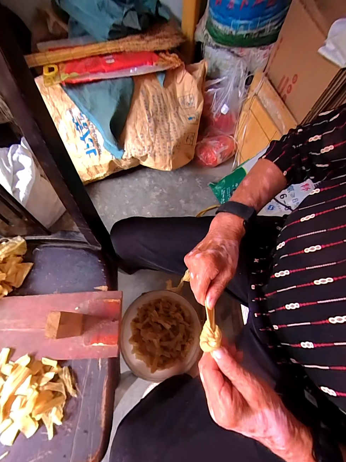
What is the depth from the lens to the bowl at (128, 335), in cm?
64.3
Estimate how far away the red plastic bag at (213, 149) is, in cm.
111.3
